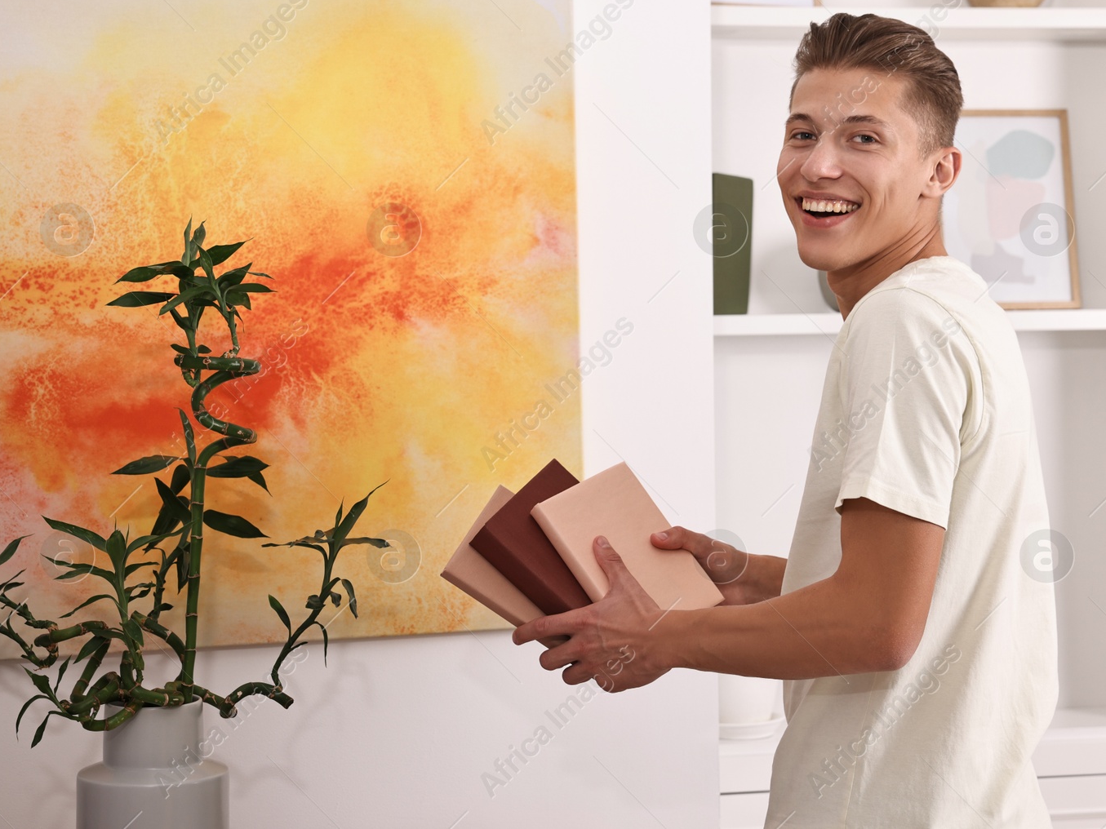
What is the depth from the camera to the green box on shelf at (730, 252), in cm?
189.6
